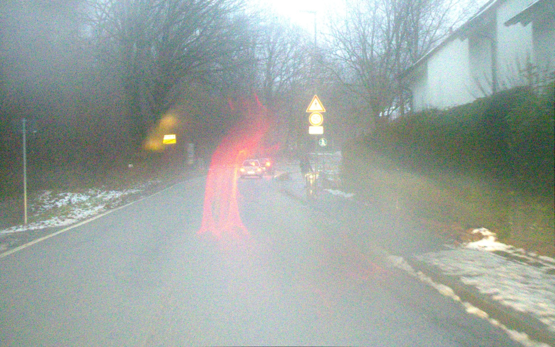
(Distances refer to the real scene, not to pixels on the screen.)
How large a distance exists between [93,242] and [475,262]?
7.96m

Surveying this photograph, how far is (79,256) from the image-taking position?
51.7ft

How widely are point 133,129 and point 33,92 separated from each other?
34377mm

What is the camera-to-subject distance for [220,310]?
10187 mm

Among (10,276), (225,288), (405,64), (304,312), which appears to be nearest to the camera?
(304,312)

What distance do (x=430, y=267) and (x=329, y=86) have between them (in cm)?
3047

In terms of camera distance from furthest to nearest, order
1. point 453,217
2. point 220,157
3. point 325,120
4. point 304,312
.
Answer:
point 220,157, point 325,120, point 453,217, point 304,312

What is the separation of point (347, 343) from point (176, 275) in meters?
5.23

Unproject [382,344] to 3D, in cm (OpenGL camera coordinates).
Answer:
(89, -144, -819)

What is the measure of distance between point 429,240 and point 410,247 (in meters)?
1.21

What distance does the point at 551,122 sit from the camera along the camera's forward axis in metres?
12.4

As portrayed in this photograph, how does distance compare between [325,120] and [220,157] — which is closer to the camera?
[325,120]

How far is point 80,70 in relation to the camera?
3255 cm

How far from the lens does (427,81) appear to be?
1514 inches

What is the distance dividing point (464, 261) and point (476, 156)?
3.21 meters

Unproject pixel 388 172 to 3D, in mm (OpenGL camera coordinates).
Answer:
(2948, -64, -25790)

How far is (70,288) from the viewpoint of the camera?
38.5 feet

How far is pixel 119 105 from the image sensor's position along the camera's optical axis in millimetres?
48793

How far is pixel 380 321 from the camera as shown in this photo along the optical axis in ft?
31.3

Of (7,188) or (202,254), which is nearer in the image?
(202,254)

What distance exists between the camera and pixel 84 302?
35.1 feet

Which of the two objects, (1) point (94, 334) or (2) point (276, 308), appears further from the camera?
(2) point (276, 308)

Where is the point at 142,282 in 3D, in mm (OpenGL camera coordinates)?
(-1675, -1403, -12417)
